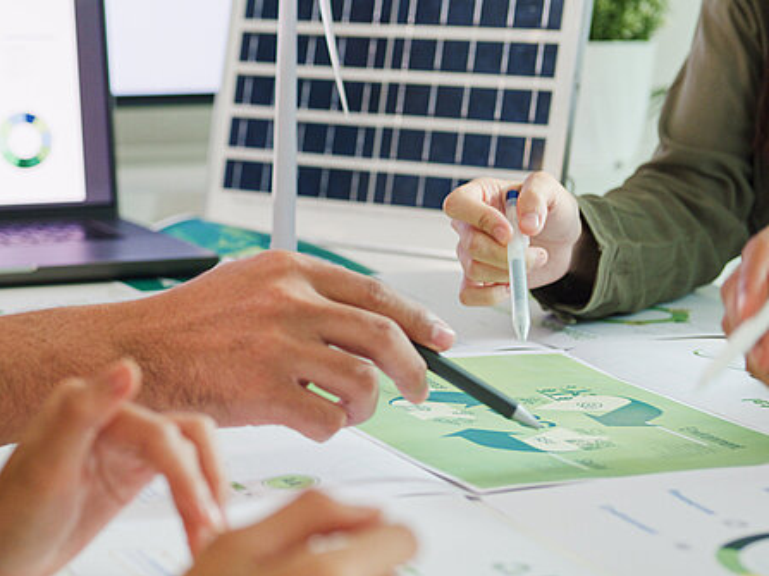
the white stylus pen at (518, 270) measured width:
1 cm
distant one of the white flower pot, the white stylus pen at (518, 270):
the white flower pot
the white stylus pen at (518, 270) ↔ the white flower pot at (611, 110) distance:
69 cm
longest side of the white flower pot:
16 cm
